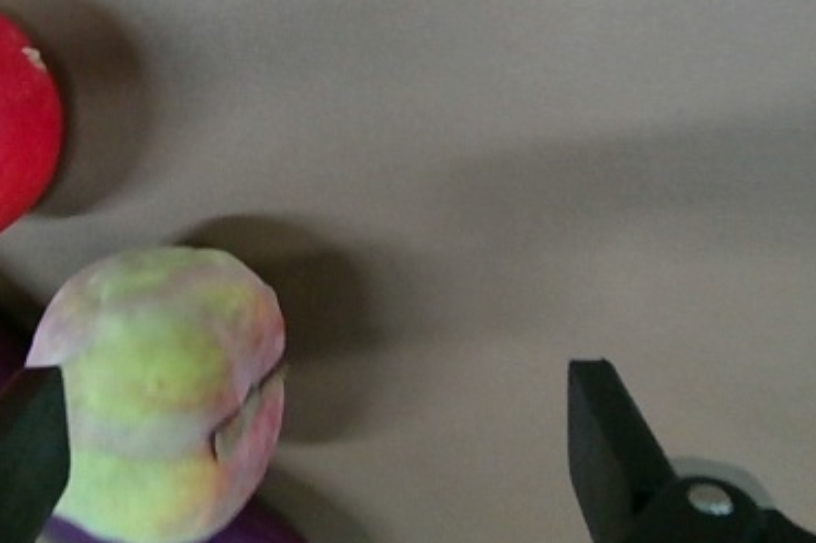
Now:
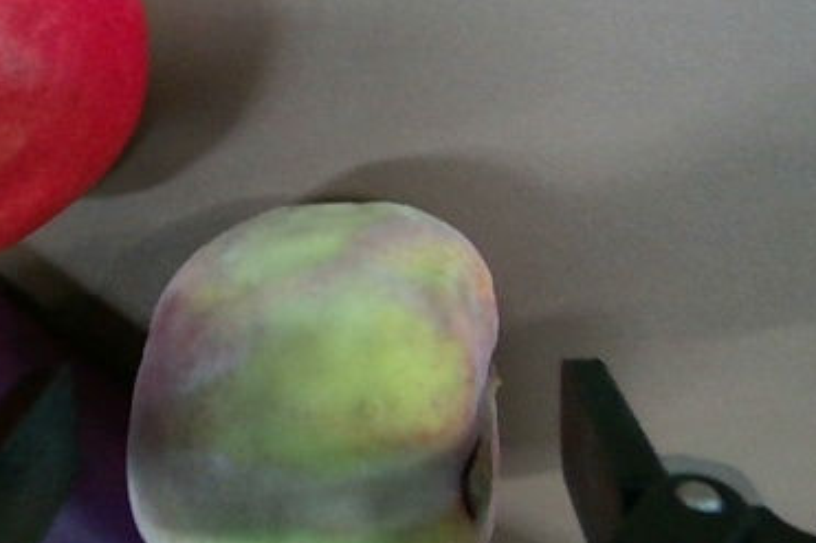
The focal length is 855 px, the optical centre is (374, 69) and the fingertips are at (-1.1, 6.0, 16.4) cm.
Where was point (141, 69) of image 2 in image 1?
[53, 148]
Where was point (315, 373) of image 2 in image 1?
[124, 361]
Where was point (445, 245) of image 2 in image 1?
[235, 284]
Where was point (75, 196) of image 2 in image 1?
[2, 229]
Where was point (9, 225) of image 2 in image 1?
out of view
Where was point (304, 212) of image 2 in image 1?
[150, 253]
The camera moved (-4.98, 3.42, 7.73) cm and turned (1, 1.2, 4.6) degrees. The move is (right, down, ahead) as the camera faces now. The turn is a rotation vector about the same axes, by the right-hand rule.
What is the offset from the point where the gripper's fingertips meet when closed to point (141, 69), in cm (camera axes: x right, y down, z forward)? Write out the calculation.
In image 1: (53, 148)
Lens distortion: small
With the camera's turn undone = (53, 148) rotated by (-1, -1.2, -4.6) degrees = (40, 190)
Disparity in y = 190 - 69 = 121 px
Pixels from centre = 190 - 69 = 121 px
Depth = (focal length · move down - pixels from centre · move ahead) / disparity = (855 · 3.42 - 121 · 7.73) / 121 = (2924.1 - 935.33) / 121 = 1988.77 / 121 = 16.4 cm
Right of the camera = (x - centre x) · depth / focal length = (141 - 374) · 16.4 / 855 = -4.5 cm
Down from the camera = (y - centre y) · depth / focal length = (69 - 69) · 16.4 / 855 = 0.0 cm
Offset = (right, down, depth) - fingertips = (-4.5, 0.0, 16.4) - (-1.1, 6.0, 16.4) = (-3.4, -6.0, 0.0) cm
Would the fingertips close on that exact spot? no
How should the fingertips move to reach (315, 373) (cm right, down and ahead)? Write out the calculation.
In image 1: (124, 361)
Lens distortion: small
With the camera's turn undone = (124, 361) rotated by (-1, -1.2, -4.6) degrees = (128, 400)
Disparity in x = 128 - 315 = -187 px
Pixels from centre = 128 - 374 = -246 px
Depth = (focal length · move right - pixels from centre · move ahead) / disparity = (855 · (-4.98) - (-246) · 7.73) / (-187) = (-4257.9 - (-1901.58)) / (-187) = -2356.32 / (-187) = 12.6 cm
Right of the camera = (x - centre x) · depth / focal length = (315 - 374) · 12.6 / 855 = -0.9 cm
Down from the camera = (y - centre y) · depth / focal length = (373 - 69) · 12.6 / 855 = 4.5 cm
Offset = (right, down, depth) - fingertips = (-0.9, 4.5, 12.6) - (-1.1, 6.0, 16.4) = (0.2, -1.5, -3.8) cm
Would the fingertips close on that exact spot? no
